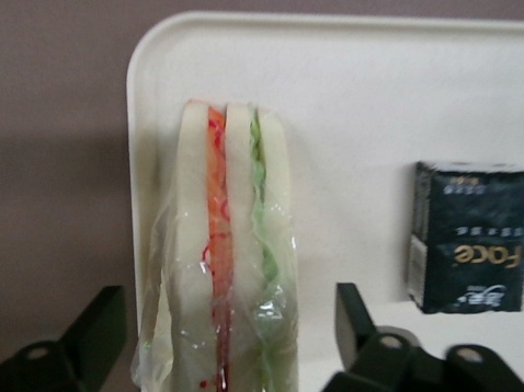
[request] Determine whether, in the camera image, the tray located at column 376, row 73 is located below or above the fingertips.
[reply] above
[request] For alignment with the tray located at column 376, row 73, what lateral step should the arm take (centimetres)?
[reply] right by 5.6
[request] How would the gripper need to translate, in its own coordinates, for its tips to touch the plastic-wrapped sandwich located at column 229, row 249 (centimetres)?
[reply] left by 1.1, up by 1.7, forward by 0.1
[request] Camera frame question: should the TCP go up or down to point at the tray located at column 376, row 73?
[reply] up
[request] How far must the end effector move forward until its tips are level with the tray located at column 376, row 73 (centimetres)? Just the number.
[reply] 6.9
